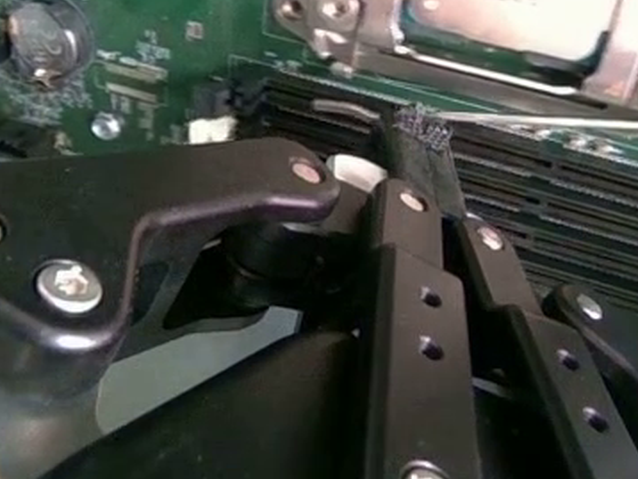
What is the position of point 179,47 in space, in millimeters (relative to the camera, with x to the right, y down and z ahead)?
(-35, -49, 178)

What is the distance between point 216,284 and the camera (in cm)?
11.5

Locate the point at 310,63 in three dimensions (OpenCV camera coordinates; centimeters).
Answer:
(-0.2, -4.2, 16.7)

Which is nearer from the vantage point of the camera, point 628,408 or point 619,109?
point 628,408

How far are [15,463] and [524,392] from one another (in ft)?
0.197

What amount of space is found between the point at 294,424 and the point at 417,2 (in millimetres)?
98

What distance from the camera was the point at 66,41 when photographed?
182mm

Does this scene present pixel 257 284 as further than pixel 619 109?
No

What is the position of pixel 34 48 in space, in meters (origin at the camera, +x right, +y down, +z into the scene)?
(-0.075, -0.050, 0.186)

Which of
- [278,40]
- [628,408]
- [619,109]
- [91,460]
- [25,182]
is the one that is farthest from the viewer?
[278,40]

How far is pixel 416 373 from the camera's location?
0.079 metres

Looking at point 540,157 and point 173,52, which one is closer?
point 540,157

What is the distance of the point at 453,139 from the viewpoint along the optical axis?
0.161 metres

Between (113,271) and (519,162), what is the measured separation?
0.109 m

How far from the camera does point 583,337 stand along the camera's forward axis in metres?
0.112

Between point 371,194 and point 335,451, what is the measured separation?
0.191ft

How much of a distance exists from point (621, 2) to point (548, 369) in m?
0.078

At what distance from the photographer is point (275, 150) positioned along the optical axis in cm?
11.4

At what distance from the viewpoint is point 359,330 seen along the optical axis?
92mm

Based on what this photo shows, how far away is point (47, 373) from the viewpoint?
0.071 meters

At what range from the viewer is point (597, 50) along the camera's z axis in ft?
0.448

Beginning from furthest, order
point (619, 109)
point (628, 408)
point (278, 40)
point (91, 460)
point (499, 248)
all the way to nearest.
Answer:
point (278, 40), point (619, 109), point (499, 248), point (628, 408), point (91, 460)

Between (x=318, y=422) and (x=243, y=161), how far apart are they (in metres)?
0.046
